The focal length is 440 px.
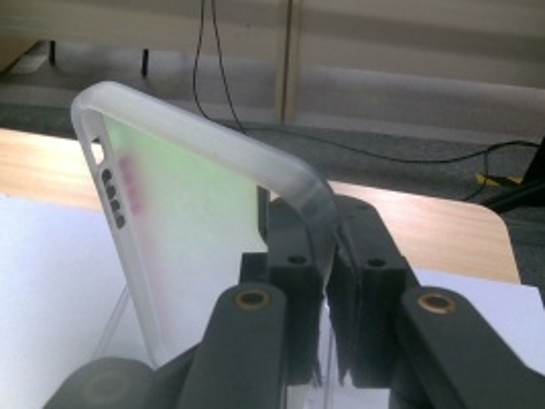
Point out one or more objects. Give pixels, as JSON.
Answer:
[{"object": "case", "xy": [182, 226]}]

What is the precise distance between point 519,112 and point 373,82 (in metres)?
0.59

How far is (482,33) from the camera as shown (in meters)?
1.28

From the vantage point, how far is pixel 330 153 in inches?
60.47

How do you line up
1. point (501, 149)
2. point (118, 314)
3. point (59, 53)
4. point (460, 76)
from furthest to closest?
point (59, 53) → point (501, 149) → point (460, 76) → point (118, 314)

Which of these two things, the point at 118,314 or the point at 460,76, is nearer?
the point at 118,314

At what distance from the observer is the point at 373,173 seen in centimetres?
147.3

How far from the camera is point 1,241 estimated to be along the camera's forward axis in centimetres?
31.6

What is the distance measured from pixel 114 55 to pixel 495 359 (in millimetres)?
2135

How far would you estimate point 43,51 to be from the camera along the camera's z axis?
195.7cm

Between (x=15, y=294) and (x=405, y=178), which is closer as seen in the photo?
(x=15, y=294)

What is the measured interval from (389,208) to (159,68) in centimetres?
171.7

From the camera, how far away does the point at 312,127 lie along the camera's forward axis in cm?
164.2

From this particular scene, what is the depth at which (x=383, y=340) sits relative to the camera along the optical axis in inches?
3.04

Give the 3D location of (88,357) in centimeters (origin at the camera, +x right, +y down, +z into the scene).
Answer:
(-10.7, 8.9, 25.7)

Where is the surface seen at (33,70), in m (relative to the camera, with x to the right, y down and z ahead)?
(-0.997, -0.561, 1.850)

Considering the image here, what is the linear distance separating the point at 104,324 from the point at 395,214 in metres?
0.24

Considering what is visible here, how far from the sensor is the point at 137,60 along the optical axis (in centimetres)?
192.9
